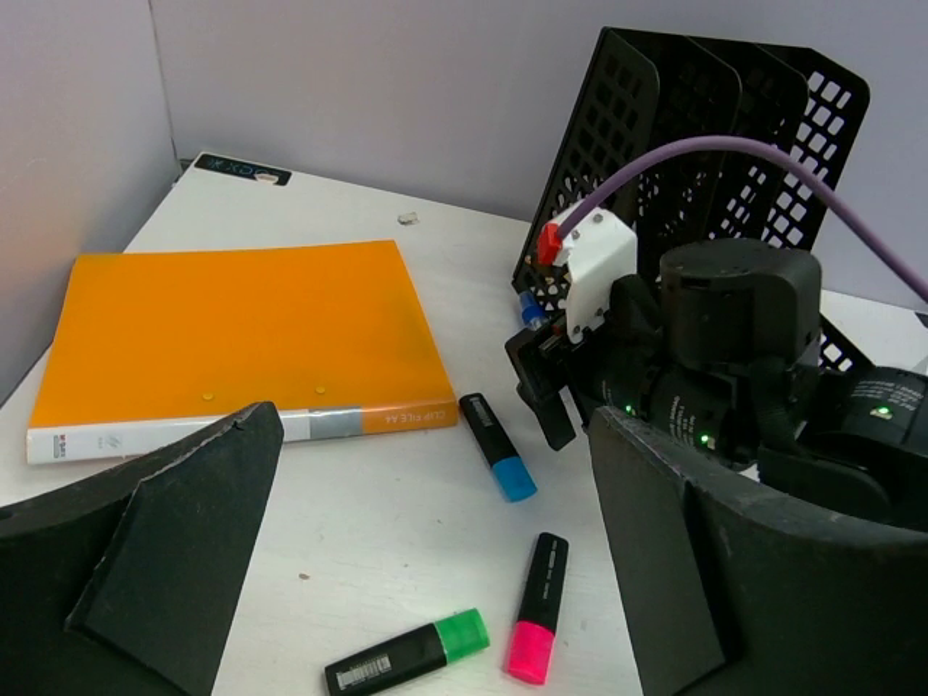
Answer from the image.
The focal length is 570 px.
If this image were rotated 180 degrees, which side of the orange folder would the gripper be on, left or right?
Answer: left
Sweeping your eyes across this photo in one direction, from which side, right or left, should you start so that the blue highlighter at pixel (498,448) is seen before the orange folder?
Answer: right
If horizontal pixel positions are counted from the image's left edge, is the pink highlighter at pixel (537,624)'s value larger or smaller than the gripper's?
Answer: larger
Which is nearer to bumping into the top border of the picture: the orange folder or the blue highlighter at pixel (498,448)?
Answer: the orange folder
